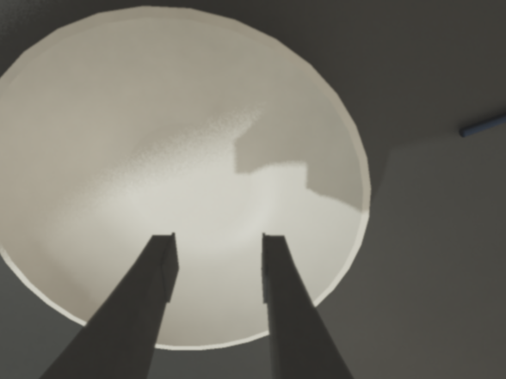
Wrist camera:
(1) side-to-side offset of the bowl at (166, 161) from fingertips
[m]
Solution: Best guess: 0.031m to the left.
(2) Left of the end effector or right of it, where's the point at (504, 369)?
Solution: Confirmed: right.
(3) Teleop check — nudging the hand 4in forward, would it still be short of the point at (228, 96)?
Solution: No.
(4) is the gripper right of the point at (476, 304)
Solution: No.
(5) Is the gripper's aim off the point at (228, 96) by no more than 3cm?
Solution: No.
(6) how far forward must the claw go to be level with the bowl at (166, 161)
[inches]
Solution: About 2.3in along the axis.
